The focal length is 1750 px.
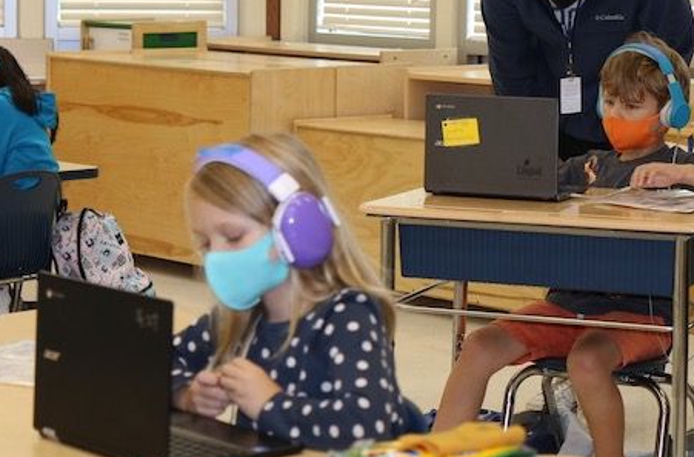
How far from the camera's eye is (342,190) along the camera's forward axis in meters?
6.40

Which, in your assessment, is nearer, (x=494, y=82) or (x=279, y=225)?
(x=279, y=225)

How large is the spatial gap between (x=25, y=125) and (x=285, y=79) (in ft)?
5.93

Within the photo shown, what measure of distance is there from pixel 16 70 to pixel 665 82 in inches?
79.6

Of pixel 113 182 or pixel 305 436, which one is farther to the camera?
pixel 113 182

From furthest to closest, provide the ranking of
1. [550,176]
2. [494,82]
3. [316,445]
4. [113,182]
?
[113,182] → [494,82] → [550,176] → [316,445]

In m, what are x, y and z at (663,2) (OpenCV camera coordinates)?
(0.76, -0.54, 4.18)

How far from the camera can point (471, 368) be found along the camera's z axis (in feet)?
12.9

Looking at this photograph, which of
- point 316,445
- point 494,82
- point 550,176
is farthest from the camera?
point 494,82

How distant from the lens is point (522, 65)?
4391 mm

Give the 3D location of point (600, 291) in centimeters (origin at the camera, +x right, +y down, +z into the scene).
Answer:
(55, 14, 378)

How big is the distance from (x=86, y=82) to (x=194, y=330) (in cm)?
479

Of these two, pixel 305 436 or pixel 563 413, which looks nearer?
pixel 305 436

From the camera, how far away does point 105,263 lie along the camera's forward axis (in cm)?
484

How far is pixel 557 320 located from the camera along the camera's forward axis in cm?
373

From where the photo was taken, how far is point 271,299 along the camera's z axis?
2394 mm

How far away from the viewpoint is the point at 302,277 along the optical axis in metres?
2.36

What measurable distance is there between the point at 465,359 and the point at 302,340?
165 centimetres

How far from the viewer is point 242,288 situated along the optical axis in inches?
91.9

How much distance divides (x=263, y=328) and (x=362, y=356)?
8.6 inches

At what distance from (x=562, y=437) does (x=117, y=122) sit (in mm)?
3259

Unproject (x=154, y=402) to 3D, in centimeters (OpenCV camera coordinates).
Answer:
(-22, 20, 205)

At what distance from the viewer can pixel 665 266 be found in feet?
12.0
